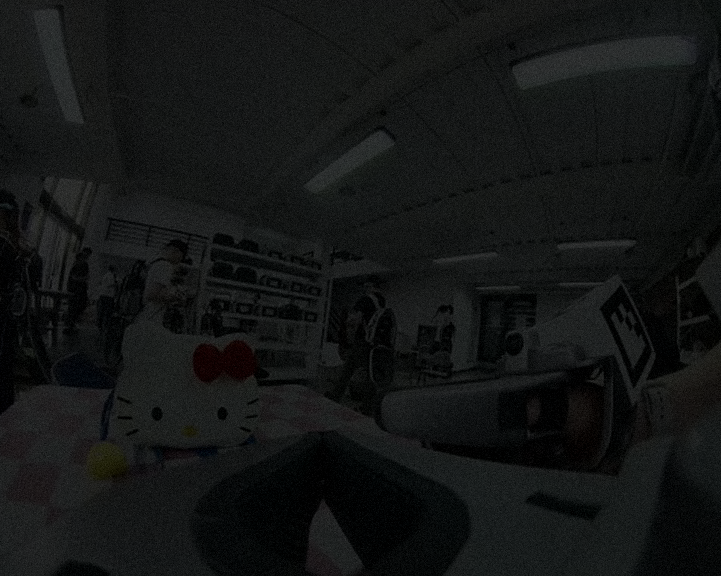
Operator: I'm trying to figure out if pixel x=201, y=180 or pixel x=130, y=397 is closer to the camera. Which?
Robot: pixel x=130, y=397
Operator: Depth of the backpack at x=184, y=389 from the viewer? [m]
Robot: 0.26 m
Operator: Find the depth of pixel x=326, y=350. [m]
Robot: 3.53 m
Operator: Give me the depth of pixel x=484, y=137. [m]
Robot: 2.07 m
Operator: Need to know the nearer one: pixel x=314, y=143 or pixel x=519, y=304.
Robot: pixel x=314, y=143
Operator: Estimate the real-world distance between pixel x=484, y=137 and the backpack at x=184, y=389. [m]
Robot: 2.90 m
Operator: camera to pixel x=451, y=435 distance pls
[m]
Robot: 0.11 m
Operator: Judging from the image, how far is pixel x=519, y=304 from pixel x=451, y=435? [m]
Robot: 7.74 m
